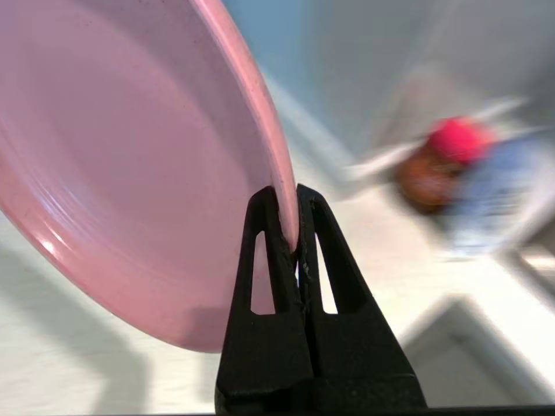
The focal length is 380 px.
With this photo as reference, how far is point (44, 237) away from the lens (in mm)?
211

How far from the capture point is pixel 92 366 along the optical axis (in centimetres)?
29.5

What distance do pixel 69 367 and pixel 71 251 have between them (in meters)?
0.139

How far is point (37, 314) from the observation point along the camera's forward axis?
311 mm

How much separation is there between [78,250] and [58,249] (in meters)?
0.011

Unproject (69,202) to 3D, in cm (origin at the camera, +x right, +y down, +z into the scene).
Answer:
(-12.1, -0.3, 21.0)

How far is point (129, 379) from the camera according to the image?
11.56 inches

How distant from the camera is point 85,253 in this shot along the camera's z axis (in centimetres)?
21.5

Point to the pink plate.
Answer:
(121, 162)

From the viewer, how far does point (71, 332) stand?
0.307m

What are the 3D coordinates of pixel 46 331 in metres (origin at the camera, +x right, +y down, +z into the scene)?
(-0.197, 0.105, 0.304)

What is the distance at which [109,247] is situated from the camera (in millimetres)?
215

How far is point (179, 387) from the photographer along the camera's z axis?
0.296 m

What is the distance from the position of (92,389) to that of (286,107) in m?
0.361
